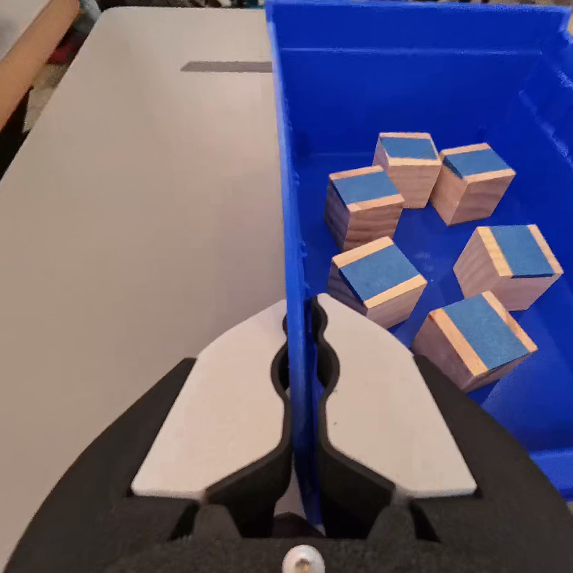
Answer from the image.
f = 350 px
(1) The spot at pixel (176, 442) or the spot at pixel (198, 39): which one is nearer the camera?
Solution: spot at pixel (176, 442)
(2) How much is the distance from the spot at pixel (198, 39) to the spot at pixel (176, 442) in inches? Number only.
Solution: 20.8
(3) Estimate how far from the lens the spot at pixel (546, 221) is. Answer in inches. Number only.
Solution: 9.9
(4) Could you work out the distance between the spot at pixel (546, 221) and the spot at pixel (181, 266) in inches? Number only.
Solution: 10.5
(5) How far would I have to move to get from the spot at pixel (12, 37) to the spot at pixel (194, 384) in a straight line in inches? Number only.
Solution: 19.3
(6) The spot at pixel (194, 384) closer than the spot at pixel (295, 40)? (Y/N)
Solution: Y
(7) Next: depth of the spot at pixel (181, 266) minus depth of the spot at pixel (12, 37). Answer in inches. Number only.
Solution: -6.1
